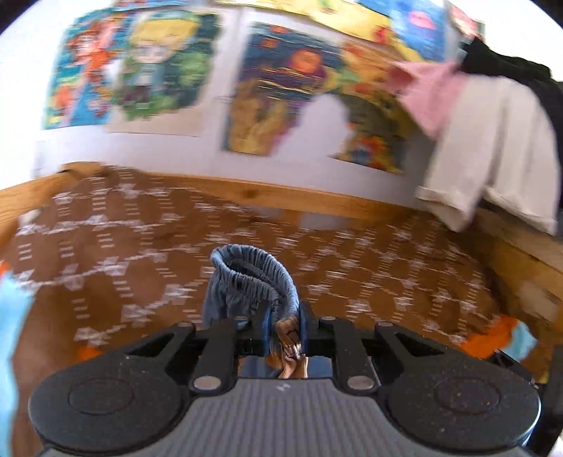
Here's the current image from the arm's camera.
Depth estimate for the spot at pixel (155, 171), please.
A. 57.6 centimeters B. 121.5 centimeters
A
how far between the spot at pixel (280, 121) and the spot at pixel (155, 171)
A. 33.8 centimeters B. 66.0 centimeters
A
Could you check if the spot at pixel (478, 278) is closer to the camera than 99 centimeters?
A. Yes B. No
A
